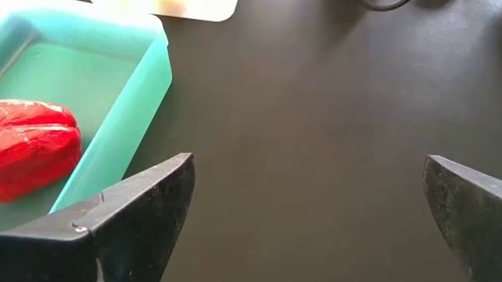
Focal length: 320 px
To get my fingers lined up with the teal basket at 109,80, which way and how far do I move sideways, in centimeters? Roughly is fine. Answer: left by 18
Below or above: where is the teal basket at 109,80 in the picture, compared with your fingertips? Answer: above
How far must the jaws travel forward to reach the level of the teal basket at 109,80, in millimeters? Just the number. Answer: 212
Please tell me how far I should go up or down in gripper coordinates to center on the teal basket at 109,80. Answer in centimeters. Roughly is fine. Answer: down by 2
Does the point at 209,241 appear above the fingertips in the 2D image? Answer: no
